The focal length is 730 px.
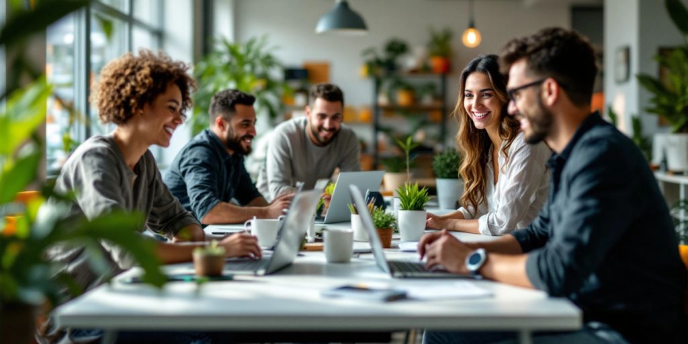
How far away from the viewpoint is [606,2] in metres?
8.66

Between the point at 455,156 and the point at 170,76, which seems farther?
the point at 455,156

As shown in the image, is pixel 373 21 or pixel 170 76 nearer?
pixel 170 76

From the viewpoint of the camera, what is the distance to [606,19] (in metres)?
8.72

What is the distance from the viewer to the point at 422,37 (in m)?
9.69

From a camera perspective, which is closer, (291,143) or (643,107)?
(291,143)

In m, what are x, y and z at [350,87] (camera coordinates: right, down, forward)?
(0.08, -1.13, 9.73)

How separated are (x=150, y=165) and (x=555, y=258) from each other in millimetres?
1432

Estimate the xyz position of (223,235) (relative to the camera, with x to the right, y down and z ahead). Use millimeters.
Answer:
(-416, 219, 2527)

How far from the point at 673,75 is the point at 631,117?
1520 mm

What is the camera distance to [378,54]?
31.6ft

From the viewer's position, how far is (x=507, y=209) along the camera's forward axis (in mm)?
2553

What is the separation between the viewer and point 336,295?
1.49 metres

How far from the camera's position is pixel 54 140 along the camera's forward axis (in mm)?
5105

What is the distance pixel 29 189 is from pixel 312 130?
6.24 feet

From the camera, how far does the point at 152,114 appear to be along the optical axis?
7.58 ft

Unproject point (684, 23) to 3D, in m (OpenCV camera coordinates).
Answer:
(1.86, -0.81, 4.00)

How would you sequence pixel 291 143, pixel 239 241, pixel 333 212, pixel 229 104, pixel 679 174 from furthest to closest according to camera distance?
pixel 679 174, pixel 291 143, pixel 229 104, pixel 333 212, pixel 239 241

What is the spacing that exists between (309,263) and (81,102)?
4095mm

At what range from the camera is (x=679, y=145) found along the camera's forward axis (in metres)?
5.50

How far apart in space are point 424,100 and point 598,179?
8178 millimetres

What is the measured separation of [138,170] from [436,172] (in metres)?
1.64

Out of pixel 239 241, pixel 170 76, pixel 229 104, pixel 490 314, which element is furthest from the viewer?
pixel 229 104
